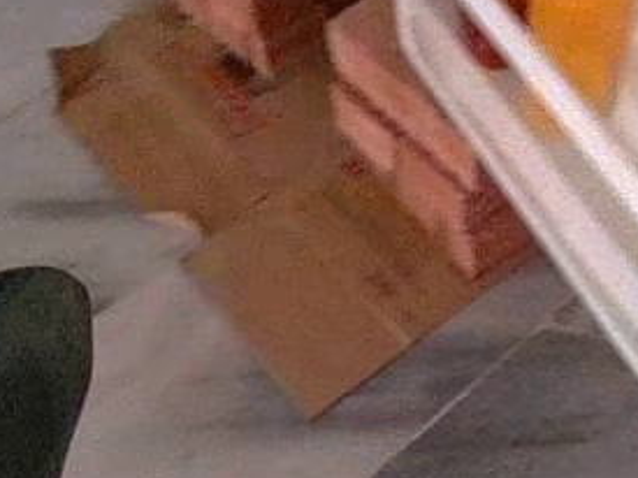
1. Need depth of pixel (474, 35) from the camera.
About 23.7 in.
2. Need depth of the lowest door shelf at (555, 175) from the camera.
About 21.6 in.
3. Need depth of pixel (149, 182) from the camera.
About 40.3 in.
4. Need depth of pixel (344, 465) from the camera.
About 32.8 in.
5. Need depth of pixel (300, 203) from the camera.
About 38.6 in.
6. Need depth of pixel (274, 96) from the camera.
About 42.0 in.
